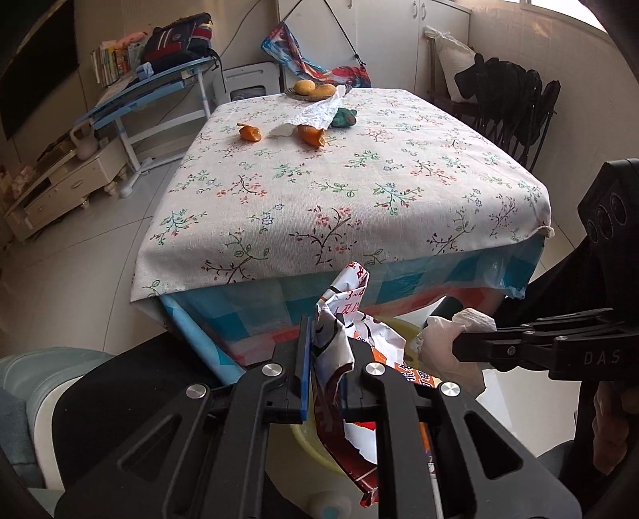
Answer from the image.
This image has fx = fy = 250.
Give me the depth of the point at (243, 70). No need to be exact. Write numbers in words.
ninety-seven centimetres
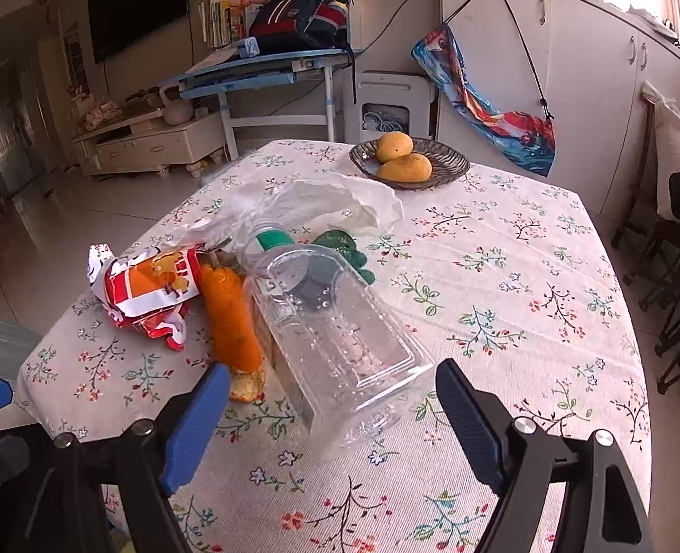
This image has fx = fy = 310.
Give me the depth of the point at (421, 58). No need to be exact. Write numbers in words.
eighty-five centimetres
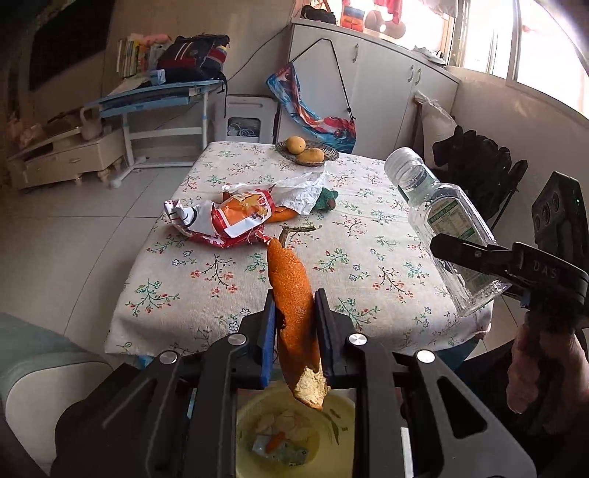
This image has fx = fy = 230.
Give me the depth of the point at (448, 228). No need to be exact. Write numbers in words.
fourteen centimetres
